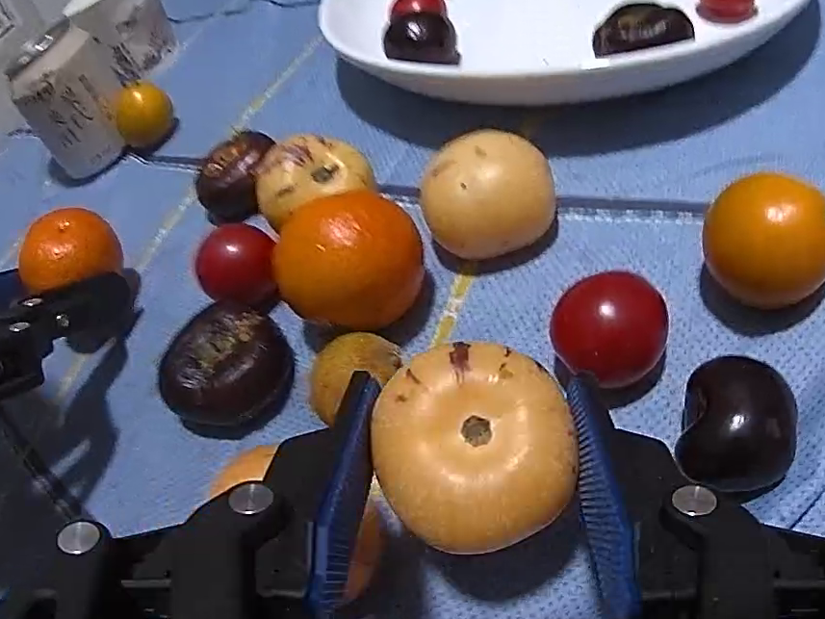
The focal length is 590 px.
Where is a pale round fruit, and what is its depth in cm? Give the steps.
Position in the image: (484, 193)
Edge pixels: (467, 133), (507, 253)
Size in pixels = √((507 − 467)² + (253 − 133)²) = 126 px
Real size ≈ 3.9 cm
Depth = focal length × real size ÷ size in pixels = 590 × 3.9 ÷ 126 = 18.3 cm
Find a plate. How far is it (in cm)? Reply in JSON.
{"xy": [528, 23], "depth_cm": 27.8}
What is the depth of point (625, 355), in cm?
13.8
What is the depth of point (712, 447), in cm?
11.4
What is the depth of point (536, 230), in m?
0.183
